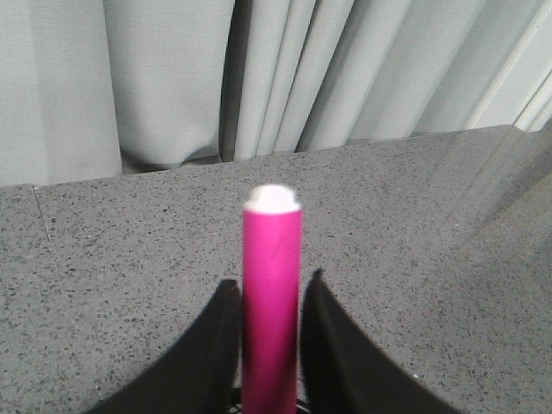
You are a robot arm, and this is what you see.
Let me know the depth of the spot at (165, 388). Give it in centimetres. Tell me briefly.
Its depth is about 6.7 cm.
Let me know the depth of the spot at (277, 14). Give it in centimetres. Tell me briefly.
Its depth is about 33.3 cm.
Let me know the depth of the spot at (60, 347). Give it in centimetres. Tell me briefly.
Its depth is about 7.9 cm.
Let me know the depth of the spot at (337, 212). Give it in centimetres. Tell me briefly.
Its depth is about 39.5 cm.
